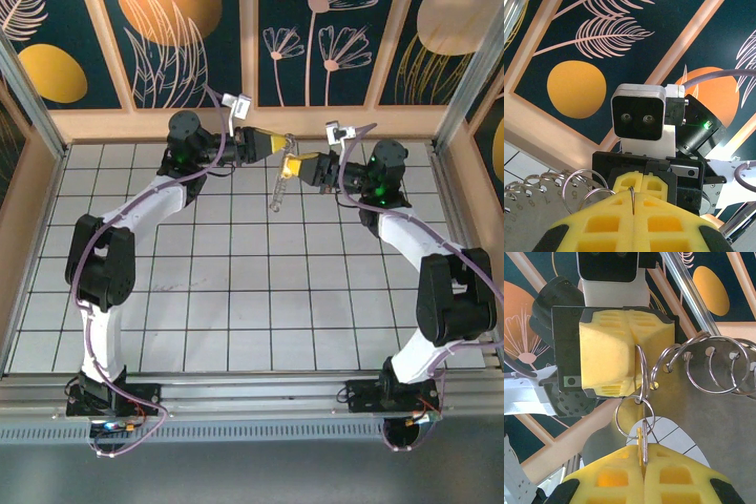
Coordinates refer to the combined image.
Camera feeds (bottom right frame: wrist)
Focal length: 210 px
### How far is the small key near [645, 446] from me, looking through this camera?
3.2 in

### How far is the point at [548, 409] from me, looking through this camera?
11.4 in

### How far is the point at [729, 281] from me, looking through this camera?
22.2 in

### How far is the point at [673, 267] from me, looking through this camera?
28.3 in

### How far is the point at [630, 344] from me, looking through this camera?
3.4 in

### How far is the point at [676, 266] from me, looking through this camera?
28.1 in

